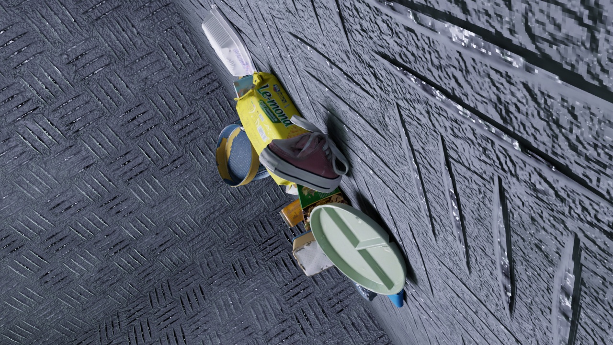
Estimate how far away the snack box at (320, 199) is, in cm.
103.6
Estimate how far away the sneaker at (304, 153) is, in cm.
75.2
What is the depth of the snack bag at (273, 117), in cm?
94.8
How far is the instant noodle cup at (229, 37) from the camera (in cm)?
109.0
